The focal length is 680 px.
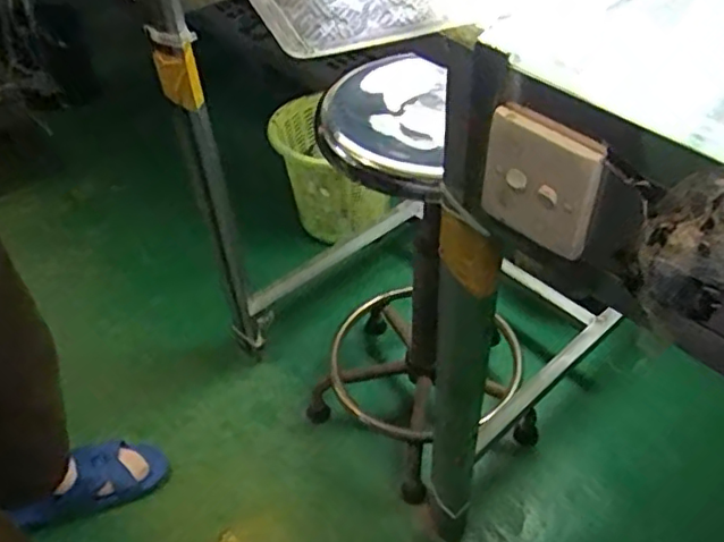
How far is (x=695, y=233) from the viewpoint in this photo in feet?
1.27

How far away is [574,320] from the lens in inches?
47.27

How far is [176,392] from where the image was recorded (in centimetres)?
129.2

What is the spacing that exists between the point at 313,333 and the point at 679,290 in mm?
1045

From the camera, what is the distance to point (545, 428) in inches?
46.21

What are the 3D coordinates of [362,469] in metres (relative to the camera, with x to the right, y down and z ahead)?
(0.001, 0.332, 1.125)

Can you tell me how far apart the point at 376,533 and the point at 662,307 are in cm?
75.7

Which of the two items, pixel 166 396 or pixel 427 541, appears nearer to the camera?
pixel 427 541

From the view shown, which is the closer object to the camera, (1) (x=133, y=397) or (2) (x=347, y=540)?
(2) (x=347, y=540)

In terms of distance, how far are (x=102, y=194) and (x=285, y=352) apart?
23.12 inches

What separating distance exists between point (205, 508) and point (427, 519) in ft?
1.15

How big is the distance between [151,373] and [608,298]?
1056mm

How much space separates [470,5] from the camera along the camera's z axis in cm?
113.8

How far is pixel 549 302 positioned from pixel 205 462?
0.66m

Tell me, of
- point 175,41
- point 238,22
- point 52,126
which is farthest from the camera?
point 238,22

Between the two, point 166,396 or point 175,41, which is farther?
point 166,396

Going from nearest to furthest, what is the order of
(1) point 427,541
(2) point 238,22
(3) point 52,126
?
(1) point 427,541 → (3) point 52,126 → (2) point 238,22

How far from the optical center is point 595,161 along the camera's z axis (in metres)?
0.44

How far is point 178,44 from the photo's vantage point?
88.5 centimetres

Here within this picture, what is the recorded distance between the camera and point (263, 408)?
4.025ft

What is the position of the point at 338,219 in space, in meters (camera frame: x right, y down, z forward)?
(-0.049, -0.113, 1.523)

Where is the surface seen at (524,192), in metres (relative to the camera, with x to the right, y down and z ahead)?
(0.117, -0.057, 0.484)

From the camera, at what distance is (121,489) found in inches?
42.98
